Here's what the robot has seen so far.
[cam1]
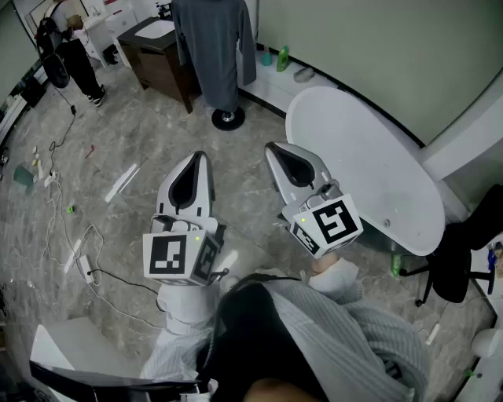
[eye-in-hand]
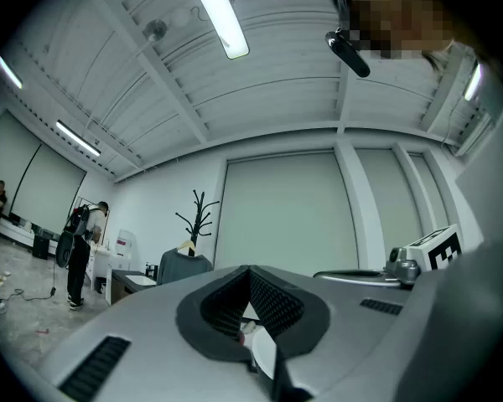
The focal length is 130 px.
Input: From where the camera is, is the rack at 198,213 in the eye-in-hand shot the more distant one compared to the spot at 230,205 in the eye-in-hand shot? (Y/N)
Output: N
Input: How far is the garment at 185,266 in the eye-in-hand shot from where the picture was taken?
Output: 85 cm
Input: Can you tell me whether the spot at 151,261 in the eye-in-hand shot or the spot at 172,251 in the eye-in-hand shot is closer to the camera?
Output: the spot at 172,251 in the eye-in-hand shot
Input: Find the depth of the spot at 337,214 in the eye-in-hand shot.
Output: 128 cm
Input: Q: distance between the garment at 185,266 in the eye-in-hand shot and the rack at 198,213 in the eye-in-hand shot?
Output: 49 cm
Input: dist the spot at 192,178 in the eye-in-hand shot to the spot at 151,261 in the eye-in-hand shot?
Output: 149 cm
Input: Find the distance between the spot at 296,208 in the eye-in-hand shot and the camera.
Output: 145 cm
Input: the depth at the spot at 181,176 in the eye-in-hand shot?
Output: 203 cm
